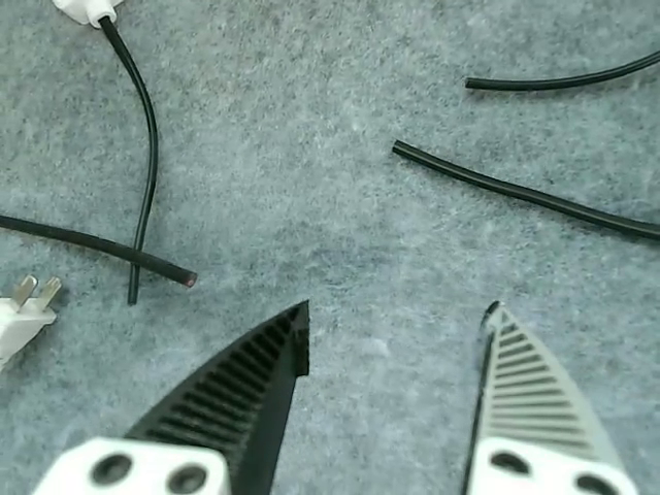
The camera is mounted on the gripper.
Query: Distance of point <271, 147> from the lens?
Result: Roughly 183 mm.
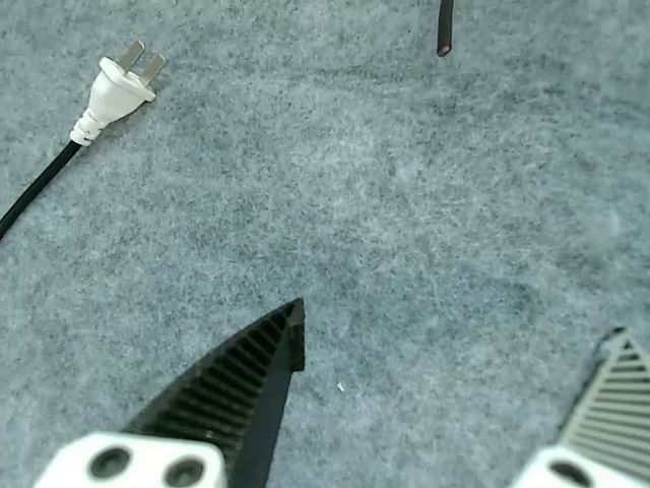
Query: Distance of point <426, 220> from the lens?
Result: Roughly 155 mm.
